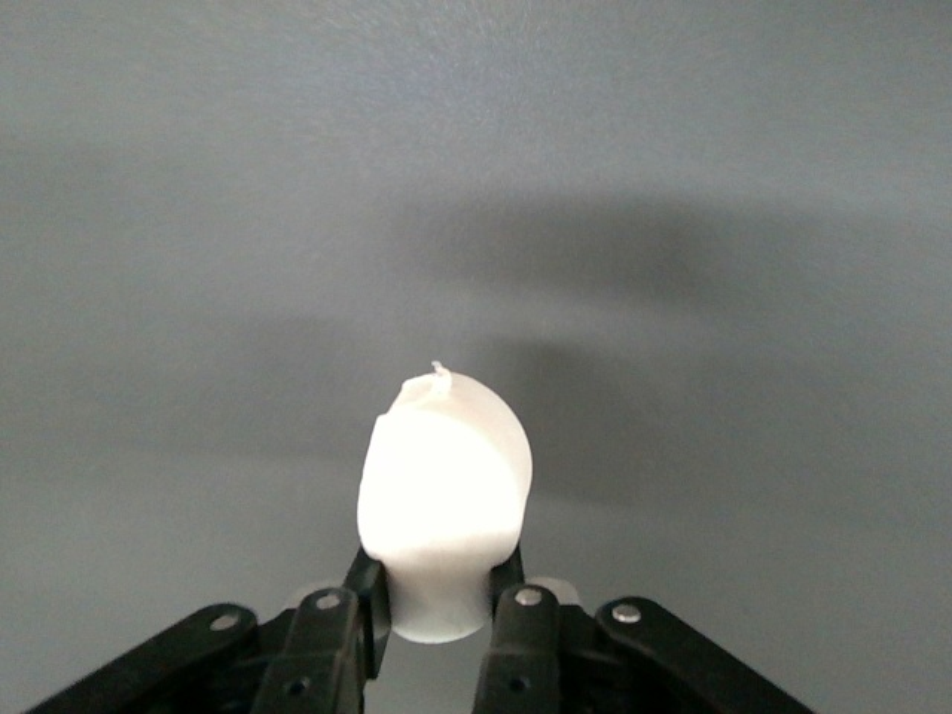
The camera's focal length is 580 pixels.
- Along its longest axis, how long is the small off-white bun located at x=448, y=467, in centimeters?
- 6.7 cm
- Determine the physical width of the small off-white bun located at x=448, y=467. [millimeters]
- 39 mm
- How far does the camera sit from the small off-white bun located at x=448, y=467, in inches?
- 5.1 in
